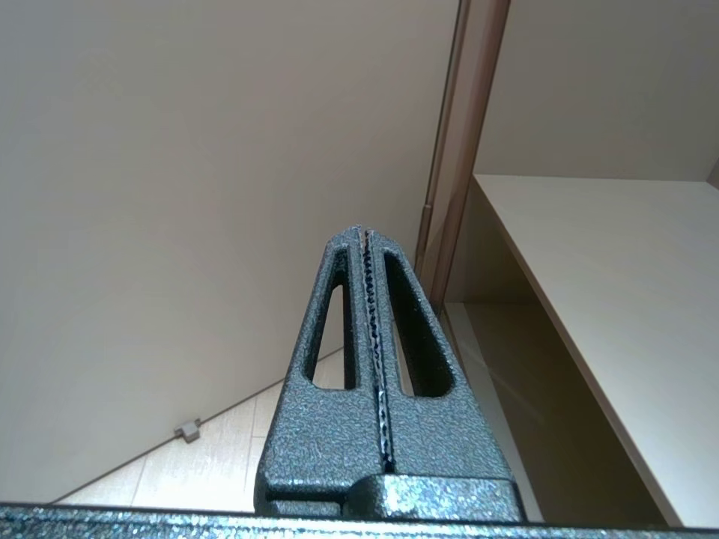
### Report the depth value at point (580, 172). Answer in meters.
0.966

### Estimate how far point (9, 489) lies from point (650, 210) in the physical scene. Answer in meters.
1.202

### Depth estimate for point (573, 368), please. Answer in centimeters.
103.8

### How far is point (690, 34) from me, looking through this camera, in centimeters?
81.7

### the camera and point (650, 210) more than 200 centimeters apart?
no

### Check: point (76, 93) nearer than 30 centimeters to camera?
no

